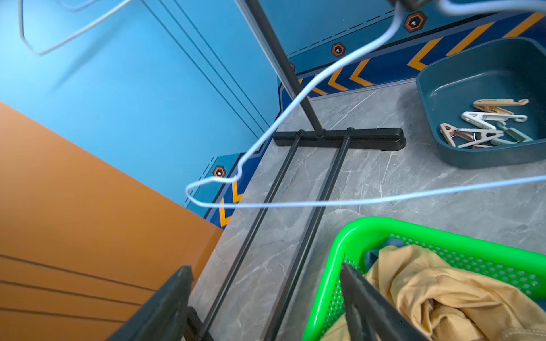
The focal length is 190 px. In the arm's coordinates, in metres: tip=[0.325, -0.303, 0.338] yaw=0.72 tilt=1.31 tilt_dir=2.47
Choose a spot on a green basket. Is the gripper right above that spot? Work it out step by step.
Green basket: pixel (490, 265)
Spot straight below the gripper: (386, 339)
Gap right in the picture ≈ 0.141 m
Gap up in the picture ≈ 0.045 m
Picture right, in the arm's axes = (cos(yaw), sin(yaw)) = (cos(0.72), sin(0.72)) = (0.752, 0.659)
Picture up, in the arm's axes = (-sin(yaw), cos(yaw)) = (-0.659, 0.752)
Move = gap right · picture right + gap up · picture up = 0.141 · (0.752, 0.659) + 0.045 · (-0.659, 0.752) = (0.076, 0.127) m
Target = tip + move = (0.325, -0.303) + (0.076, 0.127) = (0.401, -0.176) m
Length of the move = √(0.076² + 0.127²) = 0.148 m
Lined up (within 0.02 m)? 0.148 ≥ 0.02, so no
